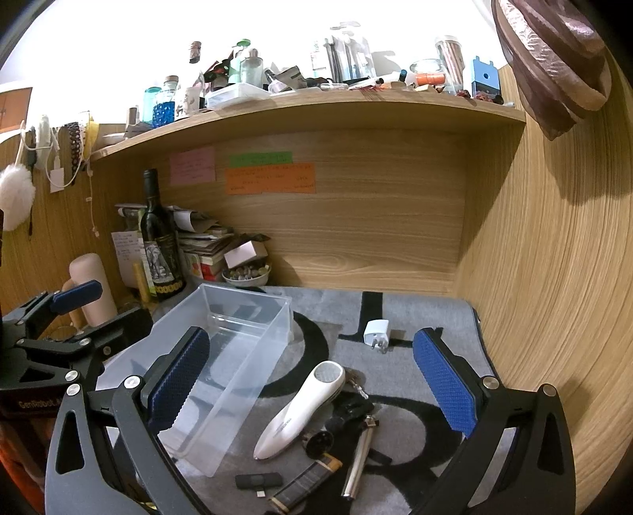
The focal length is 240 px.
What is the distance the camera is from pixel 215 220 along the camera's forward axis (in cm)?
56.3

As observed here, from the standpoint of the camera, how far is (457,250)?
1.525ft

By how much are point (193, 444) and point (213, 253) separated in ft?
1.294

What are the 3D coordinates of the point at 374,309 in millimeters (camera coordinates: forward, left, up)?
(441, -120, -86)

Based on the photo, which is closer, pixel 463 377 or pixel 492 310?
pixel 463 377

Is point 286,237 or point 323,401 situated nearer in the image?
point 323,401

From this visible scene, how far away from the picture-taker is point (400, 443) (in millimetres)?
196

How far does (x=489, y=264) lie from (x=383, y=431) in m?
0.301

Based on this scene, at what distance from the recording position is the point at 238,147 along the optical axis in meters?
0.489

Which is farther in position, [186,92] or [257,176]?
[257,176]

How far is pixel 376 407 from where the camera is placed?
0.815ft

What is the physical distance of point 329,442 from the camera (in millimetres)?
200

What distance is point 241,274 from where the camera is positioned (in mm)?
496

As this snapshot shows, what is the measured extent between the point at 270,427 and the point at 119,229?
0.564m

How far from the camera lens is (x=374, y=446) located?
19.8 cm

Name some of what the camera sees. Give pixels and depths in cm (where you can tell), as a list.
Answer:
- black dongle (258,481)
- white plug adapter (377,333): 34.1 cm
- black-and-gold lighter (305,483)

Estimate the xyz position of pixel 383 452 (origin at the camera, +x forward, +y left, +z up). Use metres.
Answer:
(0.189, -0.075, -0.196)

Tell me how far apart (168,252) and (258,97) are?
0.326m
